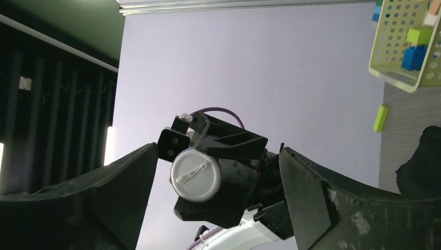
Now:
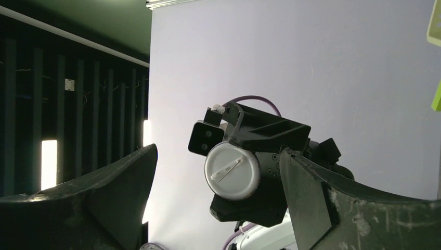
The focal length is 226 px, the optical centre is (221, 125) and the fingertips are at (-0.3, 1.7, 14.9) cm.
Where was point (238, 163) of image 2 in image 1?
[202, 168]
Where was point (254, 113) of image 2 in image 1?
[219, 123]
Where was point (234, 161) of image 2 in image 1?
[198, 166]
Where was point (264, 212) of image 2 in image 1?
[224, 214]
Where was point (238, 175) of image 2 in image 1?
[202, 179]
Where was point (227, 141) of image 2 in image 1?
[193, 148]
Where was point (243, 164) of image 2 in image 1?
[206, 169]
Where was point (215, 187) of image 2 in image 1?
[179, 190]
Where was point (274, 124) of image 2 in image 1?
[236, 135]
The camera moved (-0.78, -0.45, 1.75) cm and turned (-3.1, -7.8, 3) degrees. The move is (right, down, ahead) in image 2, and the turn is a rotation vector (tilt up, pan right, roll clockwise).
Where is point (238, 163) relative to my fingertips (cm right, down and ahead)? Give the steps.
Match in image 1: (202, 168)
Lens distortion: small
Without the rotation = (202, 168) rotated by (3.1, 7.8, -3) degrees = (235, 156)
Shift in y = 156 - 163 = -7 px, too small to triangulate
Depth ~ 15.2 cm
Right of the camera = (x - centre x) * depth / focal length = (238 - 221) * 15.2 / 226 = 1.1 cm
Down from the camera = (y - centre y) * depth / focal length = (163 - 125) * 15.2 / 226 = 2.6 cm
From the fingertips = (right, down, depth) - fingertips = (1.1, 2.6, 15.2) - (-0.3, 1.7, 14.9) = (1.4, 0.9, 0.3) cm
Is that point where the fingertips would close? yes
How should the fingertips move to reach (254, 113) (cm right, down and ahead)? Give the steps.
Match in image 1: (219, 123)
Lens distortion: small
Without the rotation = (219, 123) rotated by (3.1, 7.8, -3) degrees = (250, 110)
Shift in x = 250 - 254 = -4 px, too small to triangulate
Depth ~ 22.8 cm
Right of the camera = (x - centre x) * depth / focal length = (254 - 221) * 22.8 / 226 = 3.3 cm
Down from the camera = (y - centre y) * depth / focal length = (113 - 125) * 22.8 / 226 = -1.2 cm
From the fingertips = (right, down, depth) - fingertips = (3.3, -1.2, 22.8) - (-0.3, 1.7, 14.9) = (3.6, -2.9, 7.9) cm
Is that point where the fingertips would close? no
